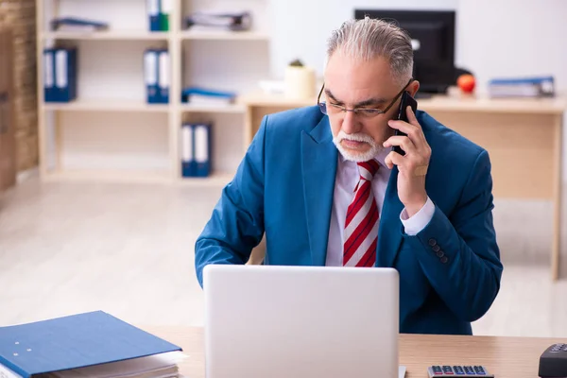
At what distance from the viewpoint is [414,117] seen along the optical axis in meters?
1.71

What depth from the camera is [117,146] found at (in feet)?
21.6

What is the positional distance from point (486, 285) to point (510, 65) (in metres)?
4.77

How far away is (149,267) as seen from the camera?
429 centimetres

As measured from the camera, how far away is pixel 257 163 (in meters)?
1.94

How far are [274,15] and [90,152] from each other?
1713mm

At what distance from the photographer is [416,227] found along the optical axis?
1681 millimetres

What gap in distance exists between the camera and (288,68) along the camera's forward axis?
4.34 metres

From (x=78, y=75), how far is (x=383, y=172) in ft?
16.3

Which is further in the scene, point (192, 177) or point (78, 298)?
point (192, 177)

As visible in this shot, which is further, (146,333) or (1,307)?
(1,307)

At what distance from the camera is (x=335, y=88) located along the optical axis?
5.58 feet

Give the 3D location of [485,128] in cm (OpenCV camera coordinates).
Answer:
(98, -30, 438)

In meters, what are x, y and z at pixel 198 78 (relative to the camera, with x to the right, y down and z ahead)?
(-0.60, -0.79, 6.42)

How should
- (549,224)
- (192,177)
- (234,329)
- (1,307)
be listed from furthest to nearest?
(192,177) > (549,224) > (1,307) > (234,329)

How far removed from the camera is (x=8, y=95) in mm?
5824

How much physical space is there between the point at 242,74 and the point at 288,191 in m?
4.57

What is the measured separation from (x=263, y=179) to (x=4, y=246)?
3014 mm

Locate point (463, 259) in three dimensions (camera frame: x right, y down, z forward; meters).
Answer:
(0.34, 0.13, 1.71)

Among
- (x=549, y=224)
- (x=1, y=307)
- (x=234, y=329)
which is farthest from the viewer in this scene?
(x=549, y=224)

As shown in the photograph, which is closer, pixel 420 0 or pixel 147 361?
pixel 147 361

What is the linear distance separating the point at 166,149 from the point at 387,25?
4.93 m

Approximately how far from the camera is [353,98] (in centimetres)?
169
